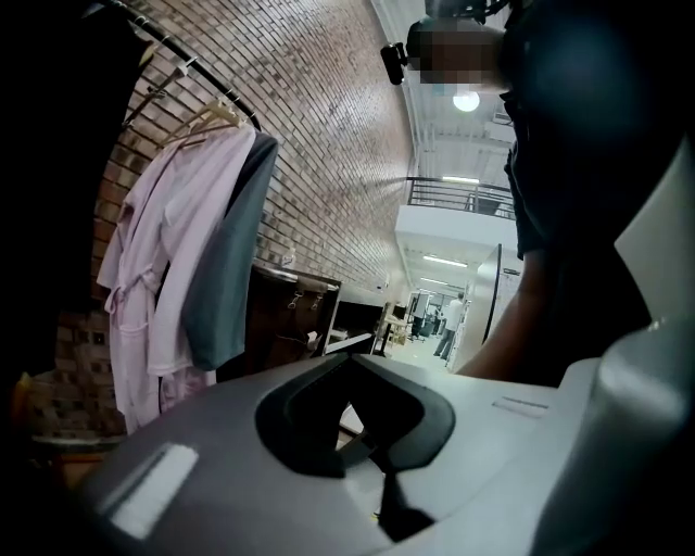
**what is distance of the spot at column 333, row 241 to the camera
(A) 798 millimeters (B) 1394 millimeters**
(B)

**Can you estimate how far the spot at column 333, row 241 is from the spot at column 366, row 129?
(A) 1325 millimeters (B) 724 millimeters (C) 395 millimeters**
(A)

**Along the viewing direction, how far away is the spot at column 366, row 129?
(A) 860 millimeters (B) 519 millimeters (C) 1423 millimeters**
(C)

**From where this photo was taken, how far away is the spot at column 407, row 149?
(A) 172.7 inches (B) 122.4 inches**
(B)

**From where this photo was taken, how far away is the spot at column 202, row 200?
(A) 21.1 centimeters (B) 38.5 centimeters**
(A)

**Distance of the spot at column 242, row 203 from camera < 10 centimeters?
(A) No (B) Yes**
(A)

